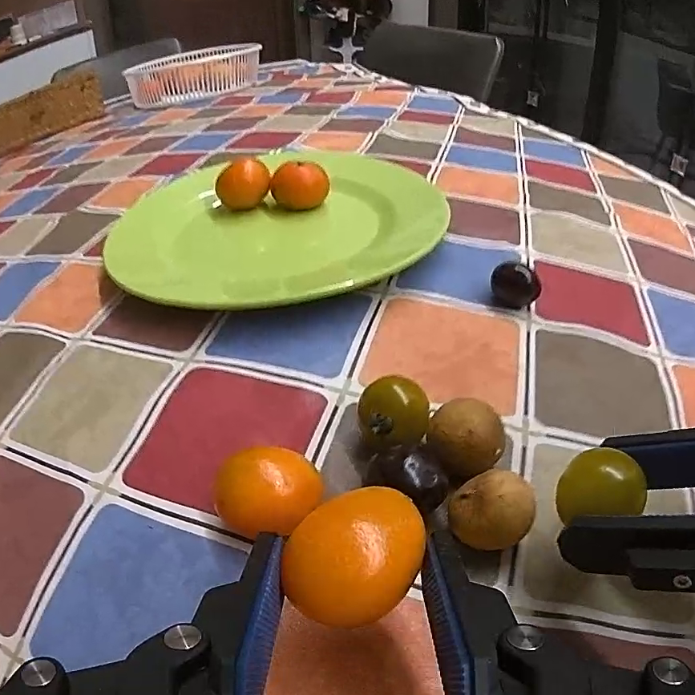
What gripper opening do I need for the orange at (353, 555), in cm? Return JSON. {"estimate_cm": 3.8}
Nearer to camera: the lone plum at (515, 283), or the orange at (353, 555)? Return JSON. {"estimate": "orange"}
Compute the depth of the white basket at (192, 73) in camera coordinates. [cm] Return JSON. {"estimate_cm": 65.8}
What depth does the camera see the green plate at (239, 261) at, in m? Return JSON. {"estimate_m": 0.274}
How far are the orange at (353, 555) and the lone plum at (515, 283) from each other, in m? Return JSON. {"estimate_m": 0.182}
